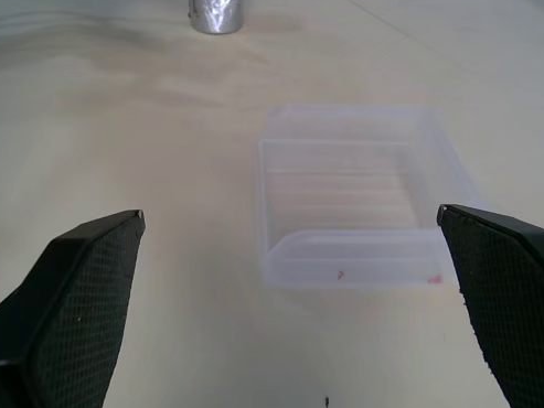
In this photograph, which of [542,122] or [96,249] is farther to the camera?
[542,122]

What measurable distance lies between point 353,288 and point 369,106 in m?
0.181

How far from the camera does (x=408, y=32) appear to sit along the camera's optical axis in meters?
0.456

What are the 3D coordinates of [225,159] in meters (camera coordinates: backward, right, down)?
(-0.291, -0.032, -0.031)

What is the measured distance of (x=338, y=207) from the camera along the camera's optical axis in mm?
264

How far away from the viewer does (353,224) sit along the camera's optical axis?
0.835 feet

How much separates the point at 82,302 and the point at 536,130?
365mm

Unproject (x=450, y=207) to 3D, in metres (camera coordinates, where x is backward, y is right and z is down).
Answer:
(-0.102, 0.042, 0.001)

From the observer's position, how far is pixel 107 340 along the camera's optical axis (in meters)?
0.079

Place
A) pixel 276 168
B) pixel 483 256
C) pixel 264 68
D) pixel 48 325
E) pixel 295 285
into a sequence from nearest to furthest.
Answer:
pixel 48 325
pixel 483 256
pixel 295 285
pixel 276 168
pixel 264 68

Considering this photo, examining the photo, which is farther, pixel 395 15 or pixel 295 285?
pixel 395 15

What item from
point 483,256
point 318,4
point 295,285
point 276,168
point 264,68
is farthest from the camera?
point 318,4

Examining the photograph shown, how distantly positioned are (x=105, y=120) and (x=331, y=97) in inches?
7.04

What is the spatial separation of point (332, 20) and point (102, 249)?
449mm

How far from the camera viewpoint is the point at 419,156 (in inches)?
11.65

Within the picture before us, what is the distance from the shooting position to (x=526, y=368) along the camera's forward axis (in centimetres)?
7.3

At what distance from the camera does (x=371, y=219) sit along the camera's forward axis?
0.850ft

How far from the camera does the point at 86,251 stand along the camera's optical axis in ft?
0.236

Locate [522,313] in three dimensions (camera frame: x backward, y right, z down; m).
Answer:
(-0.074, 0.042, 0.018)

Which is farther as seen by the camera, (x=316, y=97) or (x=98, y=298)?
(x=316, y=97)

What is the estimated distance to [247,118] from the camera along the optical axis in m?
0.325

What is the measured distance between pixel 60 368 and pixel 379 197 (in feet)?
0.769

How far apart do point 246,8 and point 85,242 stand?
1.484ft
